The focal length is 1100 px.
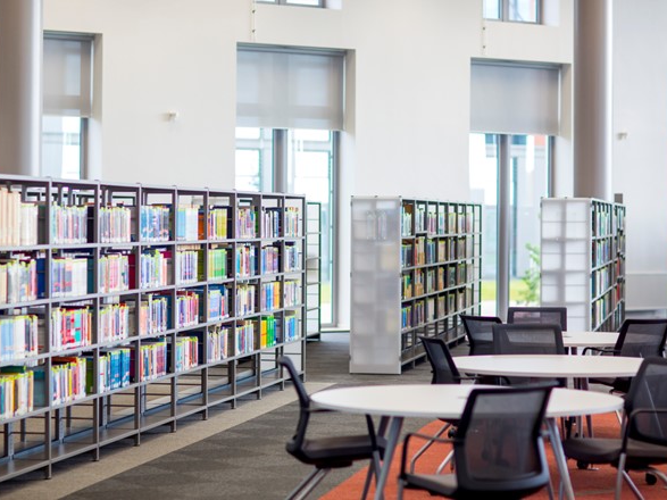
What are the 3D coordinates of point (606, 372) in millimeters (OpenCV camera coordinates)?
(1582, 709, 6341)

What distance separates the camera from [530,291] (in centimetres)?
1862

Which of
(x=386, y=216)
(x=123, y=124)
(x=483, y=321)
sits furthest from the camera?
(x=123, y=124)

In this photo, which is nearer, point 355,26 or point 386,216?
point 386,216

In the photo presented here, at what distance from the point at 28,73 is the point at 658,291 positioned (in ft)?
38.1

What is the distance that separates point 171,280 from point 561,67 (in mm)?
11452

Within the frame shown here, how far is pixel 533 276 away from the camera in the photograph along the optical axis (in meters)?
18.6

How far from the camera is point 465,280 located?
50.1 feet

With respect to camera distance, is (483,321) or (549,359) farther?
(483,321)

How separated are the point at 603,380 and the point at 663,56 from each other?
12.0 m

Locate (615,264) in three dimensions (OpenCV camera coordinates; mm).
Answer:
(3963, 200, 15368)

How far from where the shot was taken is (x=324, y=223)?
56.5ft

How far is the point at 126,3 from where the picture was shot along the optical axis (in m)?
15.0

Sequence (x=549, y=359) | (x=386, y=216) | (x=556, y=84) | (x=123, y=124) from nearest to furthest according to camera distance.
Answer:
(x=549, y=359) → (x=386, y=216) → (x=123, y=124) → (x=556, y=84)

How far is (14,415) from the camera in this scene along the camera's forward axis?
21.2 feet

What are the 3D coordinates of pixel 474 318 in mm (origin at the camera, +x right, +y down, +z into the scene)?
(1081, 527, 8394)

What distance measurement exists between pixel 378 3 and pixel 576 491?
37.1ft

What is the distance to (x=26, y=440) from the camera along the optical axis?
25.5ft

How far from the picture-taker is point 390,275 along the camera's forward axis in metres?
11.8

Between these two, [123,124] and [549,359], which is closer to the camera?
[549,359]

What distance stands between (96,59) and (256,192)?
5.90 meters

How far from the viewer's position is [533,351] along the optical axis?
7.67 meters

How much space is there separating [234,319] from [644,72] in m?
11.4
